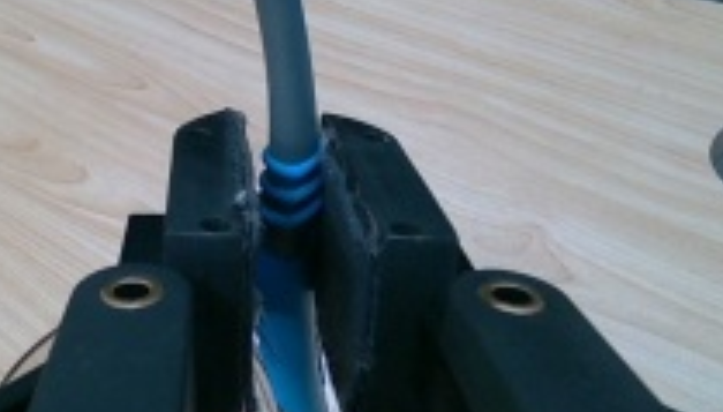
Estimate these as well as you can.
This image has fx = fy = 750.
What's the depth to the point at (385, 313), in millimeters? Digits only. 80
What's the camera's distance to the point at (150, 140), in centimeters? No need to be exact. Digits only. 37
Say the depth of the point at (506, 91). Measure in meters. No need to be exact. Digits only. 0.36
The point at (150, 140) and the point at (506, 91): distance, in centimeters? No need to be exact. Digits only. 17
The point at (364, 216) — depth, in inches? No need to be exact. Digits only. 3
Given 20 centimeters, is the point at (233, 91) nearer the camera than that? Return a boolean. False
